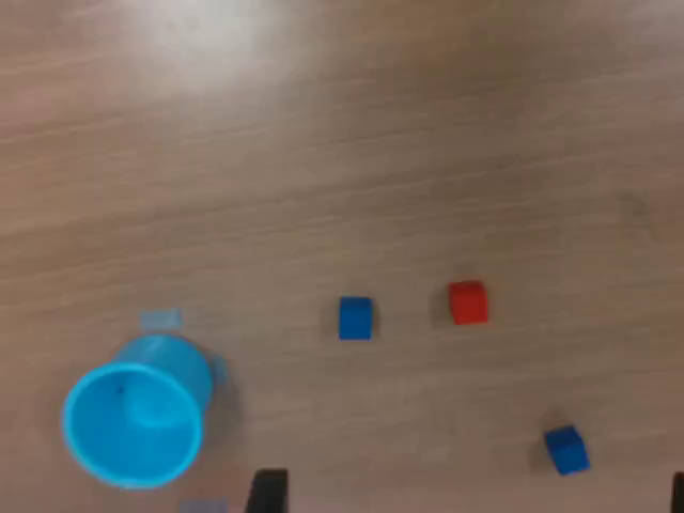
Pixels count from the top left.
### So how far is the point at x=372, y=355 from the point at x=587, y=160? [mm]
223

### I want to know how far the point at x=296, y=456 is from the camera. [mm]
562

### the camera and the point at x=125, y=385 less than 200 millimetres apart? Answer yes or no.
No

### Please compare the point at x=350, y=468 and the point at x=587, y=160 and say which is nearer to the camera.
point at x=587, y=160

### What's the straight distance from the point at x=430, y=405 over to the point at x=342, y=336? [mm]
108

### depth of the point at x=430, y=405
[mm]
546

